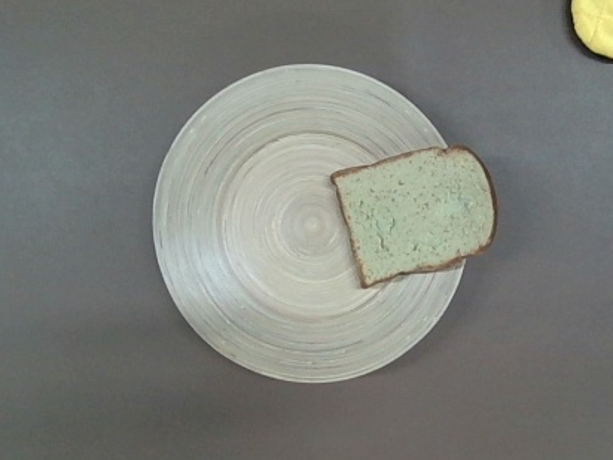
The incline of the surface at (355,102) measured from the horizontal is 24°.
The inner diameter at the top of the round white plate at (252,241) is 27.8 cm.
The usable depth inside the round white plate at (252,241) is 3.1 cm.
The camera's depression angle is 82°.
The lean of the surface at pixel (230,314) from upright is 66°.
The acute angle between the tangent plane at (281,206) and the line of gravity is 88°.
